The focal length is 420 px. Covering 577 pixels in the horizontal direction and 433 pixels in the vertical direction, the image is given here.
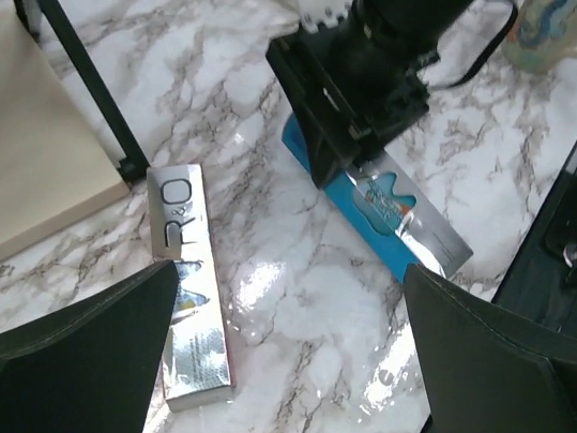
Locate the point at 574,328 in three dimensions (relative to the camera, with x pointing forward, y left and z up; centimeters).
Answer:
(37.9, -26.8, -10.5)

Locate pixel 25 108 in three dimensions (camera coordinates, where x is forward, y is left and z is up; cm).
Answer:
(39.1, 24.2, 9.9)

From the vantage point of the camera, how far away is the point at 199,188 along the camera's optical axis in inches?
14.07

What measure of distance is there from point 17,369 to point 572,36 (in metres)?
0.573

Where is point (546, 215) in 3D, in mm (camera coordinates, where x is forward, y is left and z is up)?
(429, -272, 1)

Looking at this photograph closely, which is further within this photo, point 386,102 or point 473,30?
point 473,30

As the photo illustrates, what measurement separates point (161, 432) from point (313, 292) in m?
0.163

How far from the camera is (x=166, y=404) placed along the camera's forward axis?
0.326 metres

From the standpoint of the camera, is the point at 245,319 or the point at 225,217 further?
the point at 225,217

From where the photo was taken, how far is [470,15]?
0.548 meters

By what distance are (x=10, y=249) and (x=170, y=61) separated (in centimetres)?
24.9

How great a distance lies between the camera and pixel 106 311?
0.340 feet

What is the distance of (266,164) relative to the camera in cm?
42.3

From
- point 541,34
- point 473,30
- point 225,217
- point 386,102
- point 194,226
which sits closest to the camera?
point 386,102

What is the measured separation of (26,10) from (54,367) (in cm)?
45.2

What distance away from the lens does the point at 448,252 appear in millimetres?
318

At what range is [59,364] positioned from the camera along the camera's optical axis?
8.4cm

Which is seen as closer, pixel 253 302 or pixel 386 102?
pixel 386 102

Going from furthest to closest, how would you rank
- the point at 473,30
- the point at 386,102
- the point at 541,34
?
the point at 473,30 > the point at 541,34 > the point at 386,102

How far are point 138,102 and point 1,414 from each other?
16.27 inches

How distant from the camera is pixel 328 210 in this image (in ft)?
1.339

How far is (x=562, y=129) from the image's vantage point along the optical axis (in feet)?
1.585

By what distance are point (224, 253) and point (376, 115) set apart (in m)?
0.183
